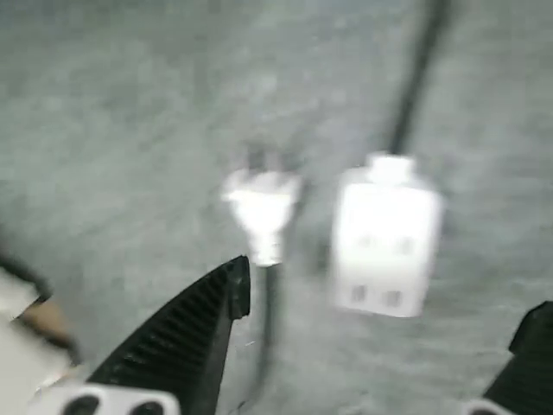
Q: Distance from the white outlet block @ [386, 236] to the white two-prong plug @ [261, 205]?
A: It comes to 4.8 centimetres.
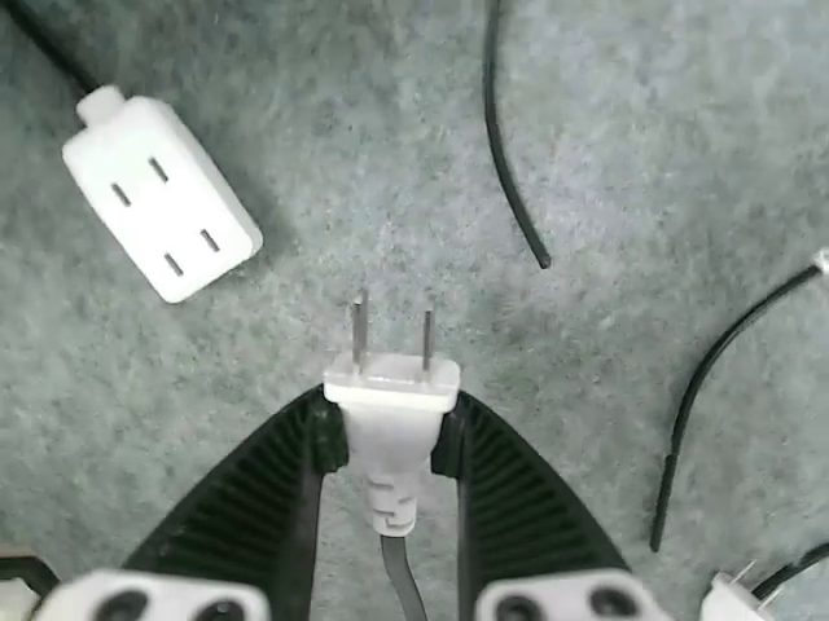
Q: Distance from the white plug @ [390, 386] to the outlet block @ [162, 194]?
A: It comes to 8.7 centimetres.
